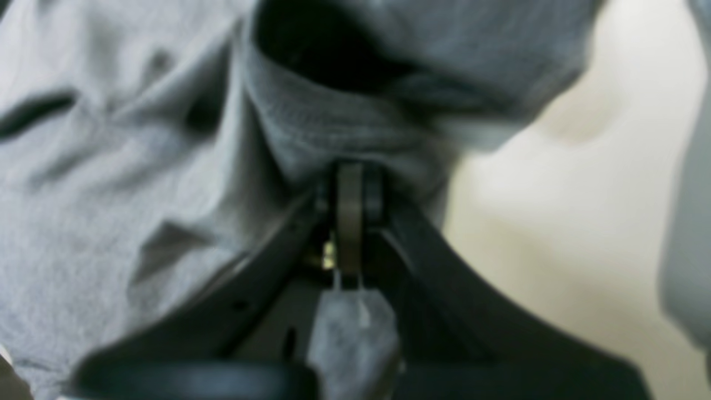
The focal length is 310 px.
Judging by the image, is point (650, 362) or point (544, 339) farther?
point (650, 362)

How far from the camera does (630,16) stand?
108 millimetres

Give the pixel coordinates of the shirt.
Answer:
(311, 121)

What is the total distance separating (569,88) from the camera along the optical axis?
11.3 centimetres

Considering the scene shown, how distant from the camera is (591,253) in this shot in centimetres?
11.9

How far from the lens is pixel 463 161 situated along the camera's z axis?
0.123m

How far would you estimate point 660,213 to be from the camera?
112 millimetres

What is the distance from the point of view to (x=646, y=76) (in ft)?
0.357

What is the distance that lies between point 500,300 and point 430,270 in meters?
0.015

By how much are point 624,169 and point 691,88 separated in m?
0.034

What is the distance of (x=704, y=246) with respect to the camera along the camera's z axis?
0.109 m

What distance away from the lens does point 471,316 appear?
2.15 inches

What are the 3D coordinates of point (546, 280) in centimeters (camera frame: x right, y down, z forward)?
(7.8, 3.3, 12.4)

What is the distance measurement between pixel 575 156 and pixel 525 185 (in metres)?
0.021

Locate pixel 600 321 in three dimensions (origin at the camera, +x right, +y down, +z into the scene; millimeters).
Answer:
(97, 48, 120)

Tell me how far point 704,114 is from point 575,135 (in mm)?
41
